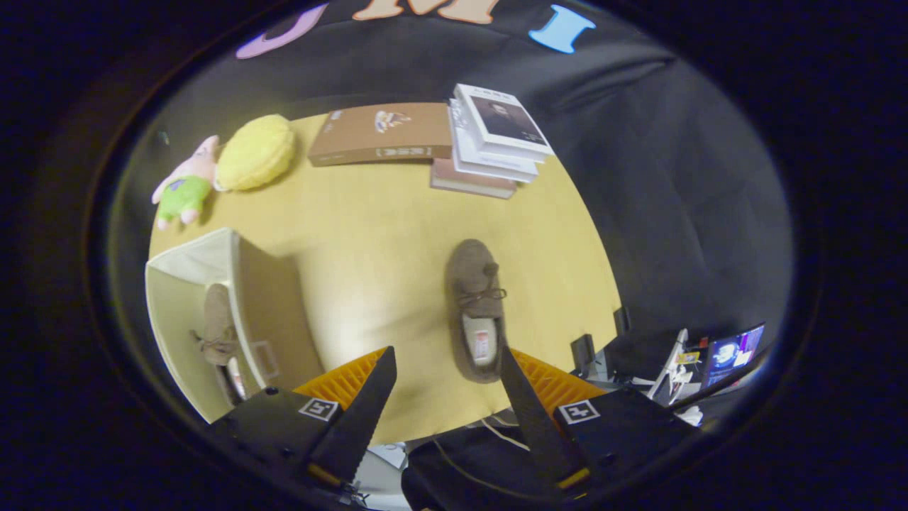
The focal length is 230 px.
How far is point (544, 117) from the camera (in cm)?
71.6
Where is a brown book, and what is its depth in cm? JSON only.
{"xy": [392, 130], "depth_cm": 35.3}
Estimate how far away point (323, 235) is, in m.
0.32
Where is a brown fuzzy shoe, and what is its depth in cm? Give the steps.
Pixel: (477, 292)
Endpoints: (456, 312), (501, 303)
Apparent size = sqrt((501 - 456)^2 + (312 - 303)^2) = 46 px
Actual size ≈ 6.0 cm
Distance = focal length * actual size / apparent size = 230 * 6.0 / 46 = 30.0 cm
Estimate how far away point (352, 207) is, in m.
0.35
